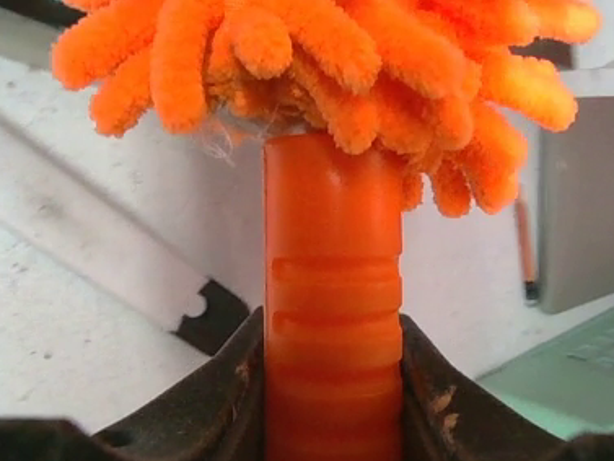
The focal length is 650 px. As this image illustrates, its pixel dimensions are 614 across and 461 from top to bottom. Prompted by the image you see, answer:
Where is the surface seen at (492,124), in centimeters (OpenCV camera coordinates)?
(3.1, -1.7, 10.5)

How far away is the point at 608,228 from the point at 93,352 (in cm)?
37.5

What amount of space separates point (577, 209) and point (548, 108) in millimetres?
364

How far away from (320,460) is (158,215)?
0.580 feet

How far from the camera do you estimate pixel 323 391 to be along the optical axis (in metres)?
0.104

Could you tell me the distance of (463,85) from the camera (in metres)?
0.093

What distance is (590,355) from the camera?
42.2 cm

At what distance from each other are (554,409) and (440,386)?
0.981 ft

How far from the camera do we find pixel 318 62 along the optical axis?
93 mm

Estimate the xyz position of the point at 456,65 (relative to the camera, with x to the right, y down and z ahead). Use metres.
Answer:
(0.021, -0.022, 0.088)

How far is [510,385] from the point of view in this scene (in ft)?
1.282

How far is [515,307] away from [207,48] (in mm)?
371

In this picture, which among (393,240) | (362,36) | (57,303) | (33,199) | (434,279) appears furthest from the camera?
(434,279)

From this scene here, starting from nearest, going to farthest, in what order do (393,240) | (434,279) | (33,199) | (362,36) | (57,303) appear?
1. (362,36)
2. (393,240)
3. (33,199)
4. (57,303)
5. (434,279)

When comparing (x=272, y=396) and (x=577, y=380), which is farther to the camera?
(x=577, y=380)

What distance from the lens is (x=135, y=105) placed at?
0.324 feet

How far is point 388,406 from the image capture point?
106 mm

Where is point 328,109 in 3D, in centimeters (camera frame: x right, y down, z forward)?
(0.3, -1.8, 9.5)

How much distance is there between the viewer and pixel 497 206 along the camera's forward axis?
114 mm

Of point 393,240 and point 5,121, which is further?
point 5,121

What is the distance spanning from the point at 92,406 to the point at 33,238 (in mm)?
73

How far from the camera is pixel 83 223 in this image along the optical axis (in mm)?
232

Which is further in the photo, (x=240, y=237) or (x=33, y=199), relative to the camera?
(x=240, y=237)
